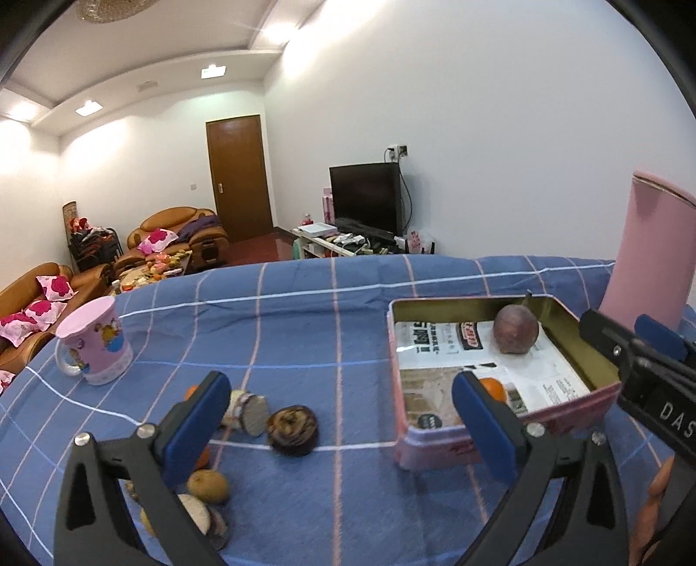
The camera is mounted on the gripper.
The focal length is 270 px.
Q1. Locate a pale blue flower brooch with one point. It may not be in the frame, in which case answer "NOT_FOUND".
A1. NOT_FOUND

Q2. The point at (309, 348) further away than the point at (385, 72)?
A2. no

